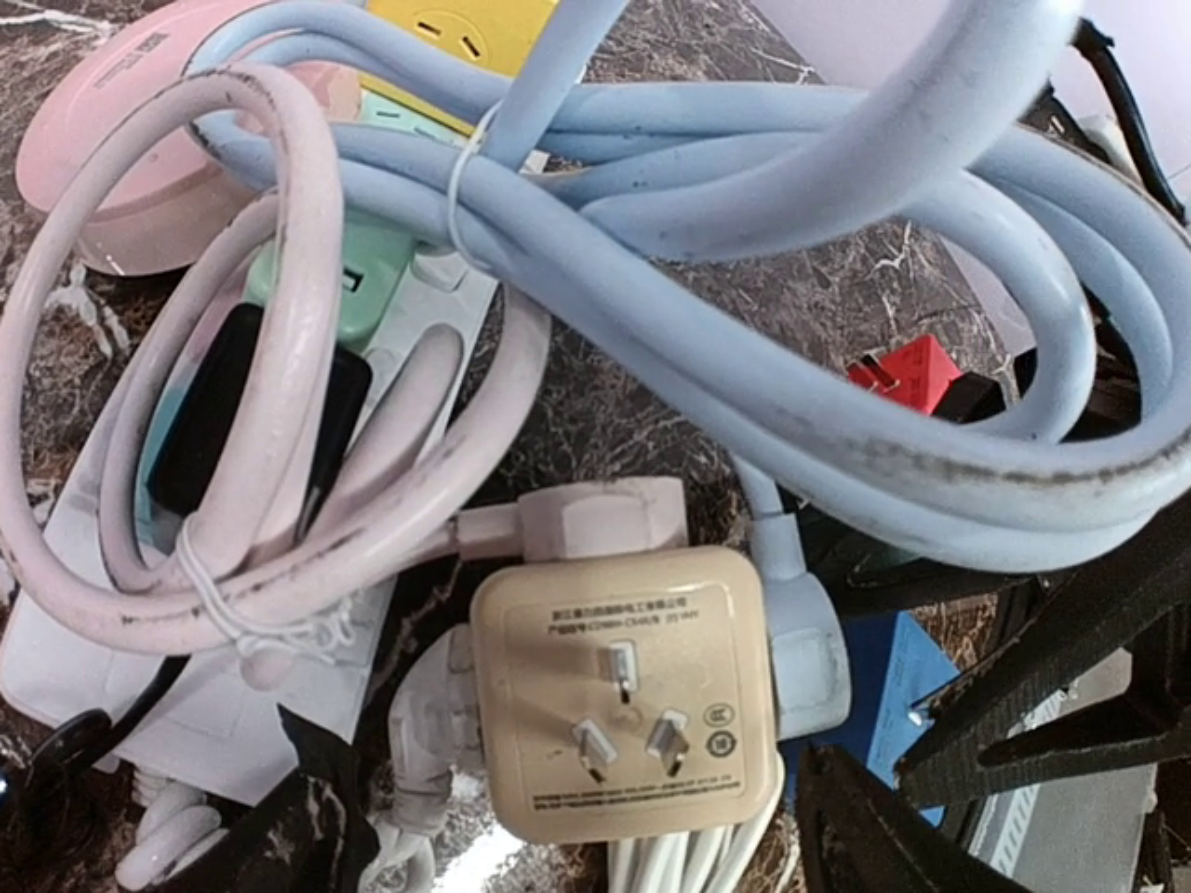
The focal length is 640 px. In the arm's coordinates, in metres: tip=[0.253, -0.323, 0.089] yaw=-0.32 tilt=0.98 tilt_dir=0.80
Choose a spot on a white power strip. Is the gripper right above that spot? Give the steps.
White power strip: pixel (213, 735)
Spot straight below the gripper: (531, 777)
Error right in the image ≈ -0.058 m
Error up in the image ≈ 0.003 m
Image right, in the arm's axes = (cos(yaw), sin(yaw)) = (cos(-0.32), sin(-0.32)) = (0.949, -0.315)
Image up, in the arm's axes = (-sin(yaw), cos(yaw)) = (0.315, 0.949)
Move = error right × image right + error up × image up = -0.058 × (0.949, -0.315) + 0.003 × (0.315, 0.949) = (-0.054, 0.021) m
New position = tip + move = (0.253, -0.323) + (-0.054, 0.021) = (0.199, -0.302) m
Distance to move = √((-0.054)² + 0.021²) = 0.058 m
Lined up (within 0.02 m)? 0.058 ≥ 0.02, so no
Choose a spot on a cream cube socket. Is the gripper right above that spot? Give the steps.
Cream cube socket: pixel (622, 668)
Spot straight below the gripper: (531, 777)
Error right in the image ≈ 0.011 m
Error up in the image ≈ 0.021 m
Image right, in the arm's axes = (cos(yaw), sin(yaw)) = (cos(-0.32), sin(-0.32)) = (0.949, -0.315)
Image up, in the arm's axes = (-sin(yaw), cos(yaw)) = (0.315, 0.949)
Move = error right × image right + error up × image up = 0.011 × (0.949, -0.315) + 0.021 × (0.315, 0.949) = (0.017, 0.016) m
New position = tip + move = (0.253, -0.323) + (0.017, 0.016) = (0.270, -0.307) m
Distance to move = √(0.017² + 0.016²) = 0.023 m
Lined up (within 0.02 m)? 0.023 ≥ 0.02, so no
